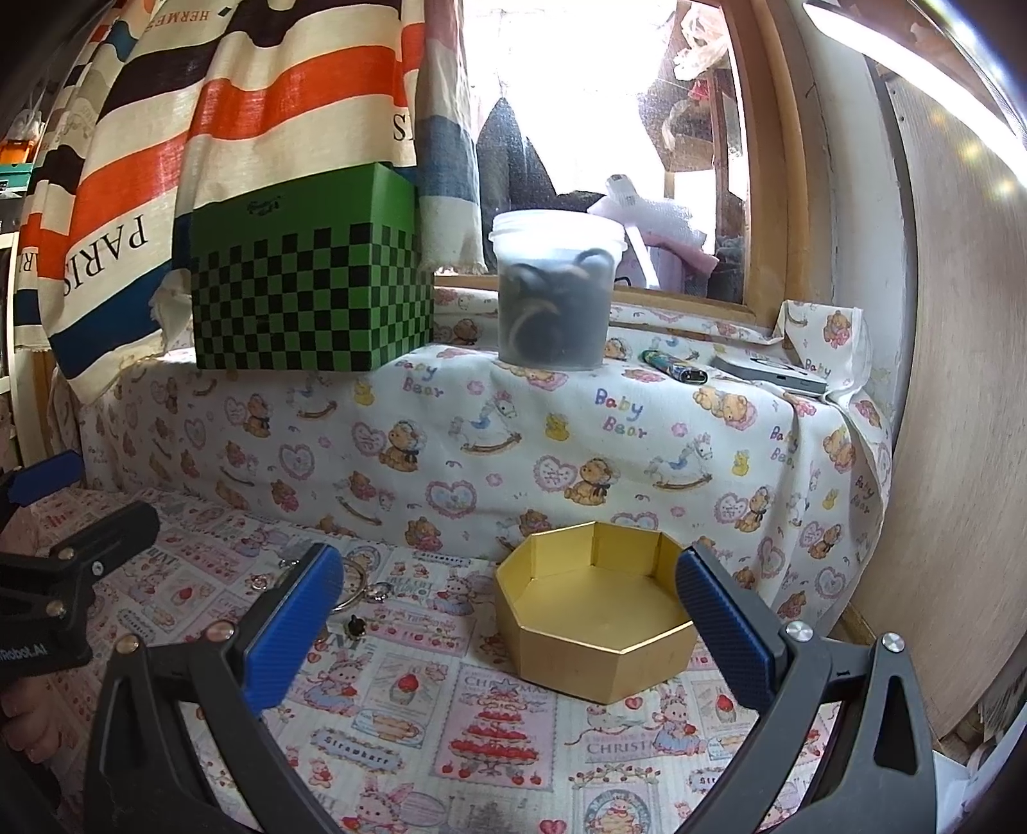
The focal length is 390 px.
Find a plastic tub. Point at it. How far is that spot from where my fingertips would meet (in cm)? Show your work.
Where the fingertips would meet: at (514, 541), depth ≈ 12.9 cm
Plastic tub: at (558, 262), depth ≈ 22.4 cm
Ahead = object depth − fingertip depth = 22.4 − 12.9 = 9.5 cm
Right of the fingertips ≈ 2.8 cm
Down from the fingertips ≈ -14.1 cm
Distance = √(ahead² + right² + down²) = √(9.5² + 2.8² + (-14.1)²) = 17.2 cm
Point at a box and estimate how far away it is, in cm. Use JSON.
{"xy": [594, 621], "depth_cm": 21.6}
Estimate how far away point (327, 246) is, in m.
0.198
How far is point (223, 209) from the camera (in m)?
0.190
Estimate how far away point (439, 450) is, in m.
0.259
